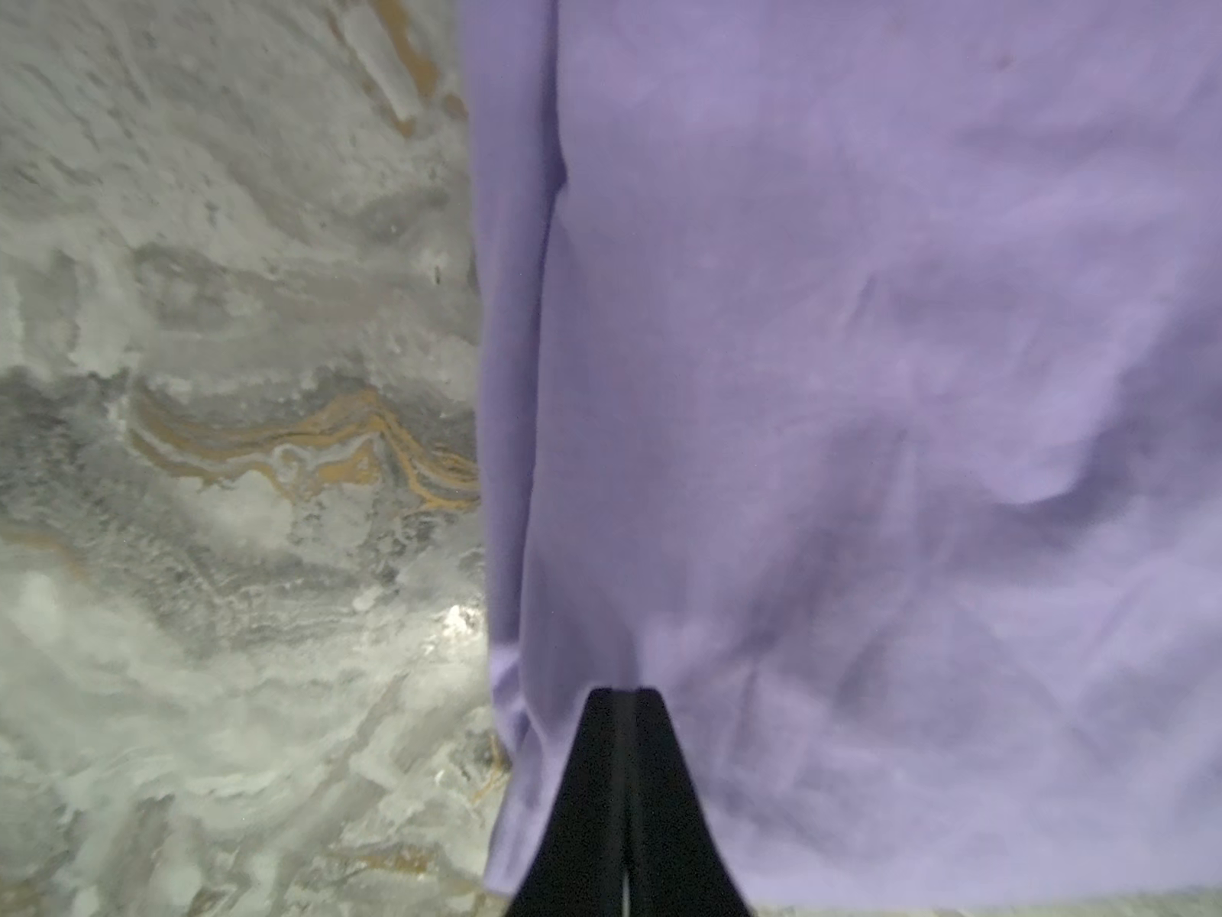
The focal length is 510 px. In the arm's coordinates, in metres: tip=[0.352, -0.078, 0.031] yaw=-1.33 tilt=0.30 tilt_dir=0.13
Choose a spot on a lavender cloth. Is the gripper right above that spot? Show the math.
Lavender cloth: pixel (924, 390)
Going straight down, the gripper lands at: (624, 663)
Gap right in the picture ≈ 0.053 m
Gap up in the picture ≈ 0.057 m
Picture right, in the arm's axes = (cos(yaw), sin(yaw)) = (cos(-1.33), sin(-1.33)) = (0.238, -0.971)
Picture up, in the arm's axes = (-sin(yaw), cos(yaw)) = (0.971, 0.238)
Move = gap right × picture right + gap up × picture up = 0.053 × (0.238, -0.971) + 0.057 × (0.971, 0.238) = (0.068, -0.038) m
Target = tip + move = (0.352, -0.078) + (0.068, -0.038) = (0.420, -0.116) m
Distance to move = √(0.068² + (-0.038)²) = 0.078 m
Lined up (within 0.02 m)? 0.078 ≥ 0.02, so no
